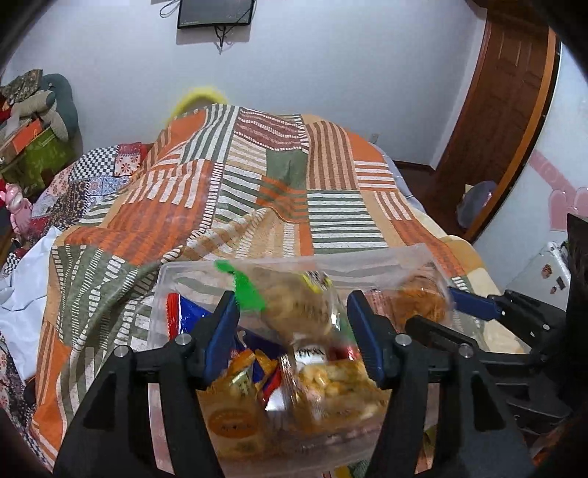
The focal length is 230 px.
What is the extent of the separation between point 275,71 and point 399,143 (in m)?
1.191

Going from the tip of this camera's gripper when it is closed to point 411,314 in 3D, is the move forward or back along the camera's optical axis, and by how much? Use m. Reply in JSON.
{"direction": "forward", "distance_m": 0.027}

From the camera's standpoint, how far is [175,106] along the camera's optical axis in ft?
3.359

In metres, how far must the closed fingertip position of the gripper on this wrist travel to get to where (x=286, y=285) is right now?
0.023

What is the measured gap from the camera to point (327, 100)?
1.269 metres

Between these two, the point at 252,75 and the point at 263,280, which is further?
the point at 252,75

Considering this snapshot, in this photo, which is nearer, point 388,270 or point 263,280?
point 263,280

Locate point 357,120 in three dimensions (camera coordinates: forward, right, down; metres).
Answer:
(1.429, 0.452, -0.843)

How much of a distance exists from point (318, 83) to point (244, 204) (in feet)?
3.974

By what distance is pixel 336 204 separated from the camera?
453 millimetres

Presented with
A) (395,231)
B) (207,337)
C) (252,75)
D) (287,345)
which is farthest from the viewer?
(252,75)

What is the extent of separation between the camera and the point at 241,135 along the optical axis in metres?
0.455

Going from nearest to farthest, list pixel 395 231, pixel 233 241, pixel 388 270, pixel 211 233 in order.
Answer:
pixel 388 270 < pixel 211 233 < pixel 233 241 < pixel 395 231

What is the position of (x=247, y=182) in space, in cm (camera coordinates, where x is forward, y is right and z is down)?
(40.5, -8.8, -10.3)

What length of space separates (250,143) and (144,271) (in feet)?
1.209

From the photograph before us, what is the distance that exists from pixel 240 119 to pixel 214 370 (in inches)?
21.57

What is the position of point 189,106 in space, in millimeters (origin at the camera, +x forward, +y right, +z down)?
(1052, -612, -765)

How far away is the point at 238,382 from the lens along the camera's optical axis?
0.098m

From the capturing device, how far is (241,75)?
1018 millimetres

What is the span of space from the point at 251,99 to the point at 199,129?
90.0 centimetres

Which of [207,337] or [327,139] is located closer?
[207,337]

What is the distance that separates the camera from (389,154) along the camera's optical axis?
5.711 feet

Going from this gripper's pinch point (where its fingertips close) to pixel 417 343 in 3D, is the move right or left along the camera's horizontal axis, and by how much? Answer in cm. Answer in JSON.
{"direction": "right", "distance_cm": 4.6}

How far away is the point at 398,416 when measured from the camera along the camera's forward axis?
0.040 meters

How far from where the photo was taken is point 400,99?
133.3cm

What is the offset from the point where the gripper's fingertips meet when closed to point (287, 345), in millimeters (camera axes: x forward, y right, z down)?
(9, -4, 38)

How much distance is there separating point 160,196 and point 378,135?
1.689m
